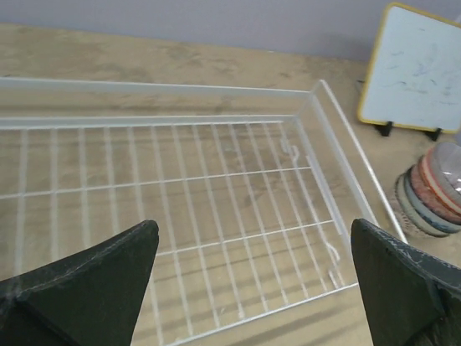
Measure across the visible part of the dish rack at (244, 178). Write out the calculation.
True size ≈ 28.1 cm
Edge pixels: (202, 85), (202, 336)
Size in pixels = 336 − 85 = 251 px
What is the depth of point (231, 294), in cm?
37.6
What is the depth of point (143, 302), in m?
0.337
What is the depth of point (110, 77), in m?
0.478
